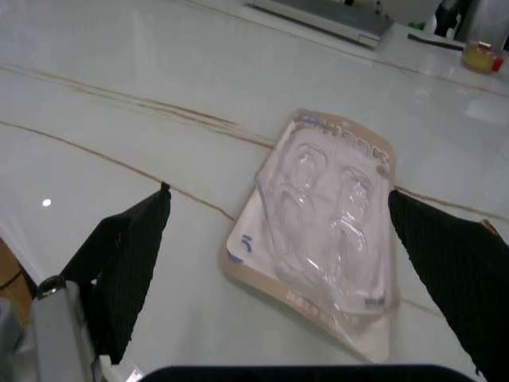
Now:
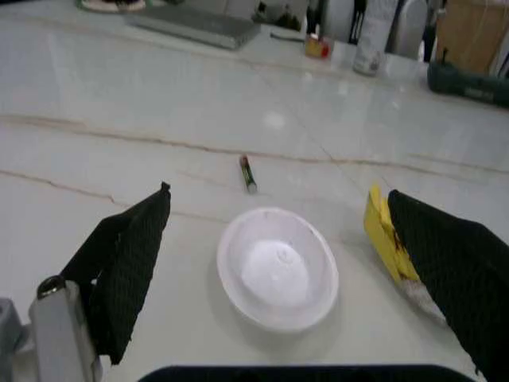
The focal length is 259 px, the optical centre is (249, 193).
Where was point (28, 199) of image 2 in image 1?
[201, 237]
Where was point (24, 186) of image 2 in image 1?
[191, 213]
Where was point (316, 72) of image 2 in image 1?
[497, 93]
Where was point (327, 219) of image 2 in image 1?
out of view
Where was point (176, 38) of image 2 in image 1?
[301, 27]
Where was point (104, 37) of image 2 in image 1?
[223, 16]
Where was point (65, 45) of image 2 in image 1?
[186, 22]
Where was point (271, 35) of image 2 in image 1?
[410, 36]
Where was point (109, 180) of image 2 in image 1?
[301, 225]
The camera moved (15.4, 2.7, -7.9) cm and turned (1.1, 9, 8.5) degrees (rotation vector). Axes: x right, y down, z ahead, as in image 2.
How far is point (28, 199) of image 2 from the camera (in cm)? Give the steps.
Same point in image 1: (201, 237)
Lens distortion: small, but non-square pixels can throw off triangulation
Estimated depth ~ 24.1 cm
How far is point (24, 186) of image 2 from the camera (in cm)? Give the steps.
Same point in image 1: (191, 213)
Lens distortion: small
Without the rotation = (191, 213) rotated by (-1.1, -9, -8.5) degrees = (151, 231)
Disparity in x = 151 - 24 = 127 px
Pixels from centre = 151 - 249 = -98 px
Depth = (focal length * move right - pixels from centre * move ahead) / disparity = (259 * 15.4 - (-98) * (-7.9)) / 127 = (3988.6 - 774.2) / 127 = 3214.4 / 127 = 25.3 cm
